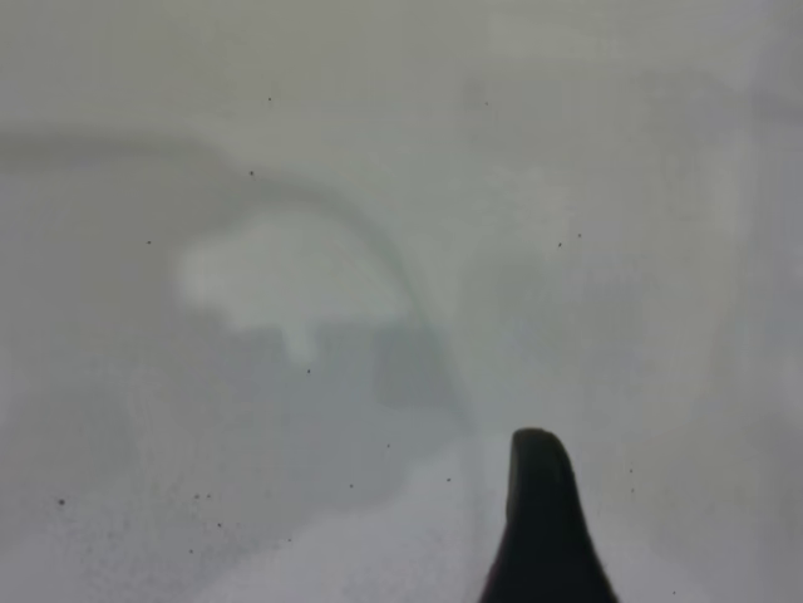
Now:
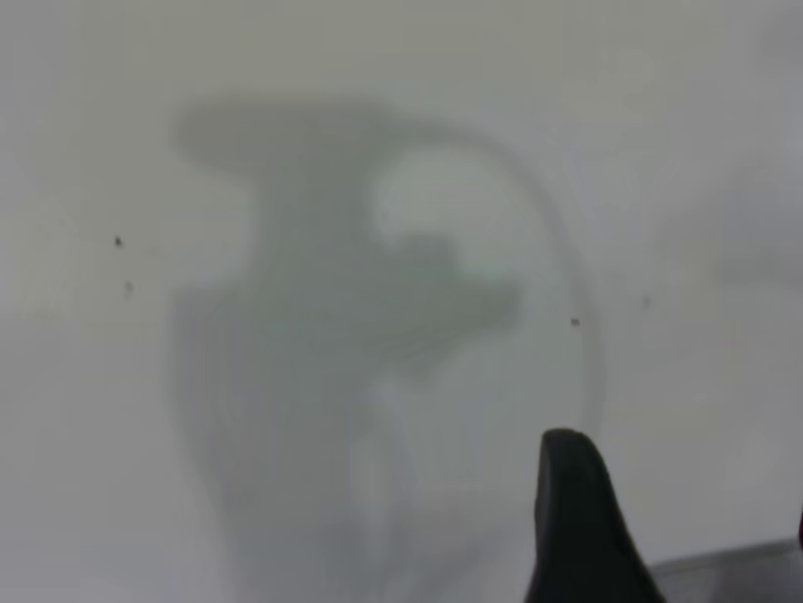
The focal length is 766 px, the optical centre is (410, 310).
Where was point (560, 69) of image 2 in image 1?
[353, 235]
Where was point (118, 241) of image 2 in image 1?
out of view
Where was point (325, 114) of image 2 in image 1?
out of view
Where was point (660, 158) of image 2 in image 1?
[498, 355]
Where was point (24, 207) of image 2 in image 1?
out of view
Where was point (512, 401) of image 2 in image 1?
out of view
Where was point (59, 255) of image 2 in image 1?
out of view
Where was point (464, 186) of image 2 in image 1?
[210, 420]
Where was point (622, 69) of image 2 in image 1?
[441, 234]
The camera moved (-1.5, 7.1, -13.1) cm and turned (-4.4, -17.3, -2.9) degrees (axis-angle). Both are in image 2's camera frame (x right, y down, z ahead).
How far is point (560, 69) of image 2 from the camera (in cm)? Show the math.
In image 1: (353, 235)
Lens distortion: small
Corrected for the turn = (353, 235) rotated by (4.4, 17.3, 2.9) degrees = (594, 175)
Disparity in y = 175 - 69 = 106 px
Pixels from centre = 175 - 310 = -135 px
Depth = (focal length * move down - pixels from centre * move ahead) / disparity = (766 * 7.1 - (-135) * (-13.1)) / 106 = (5438.6 - 1768.5) / 106 = 3670.1 / 106 = 34.6 cm
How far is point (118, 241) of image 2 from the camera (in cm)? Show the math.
In image 1: out of view, so can't triangulate
Estimated depth ~ 35.0 cm
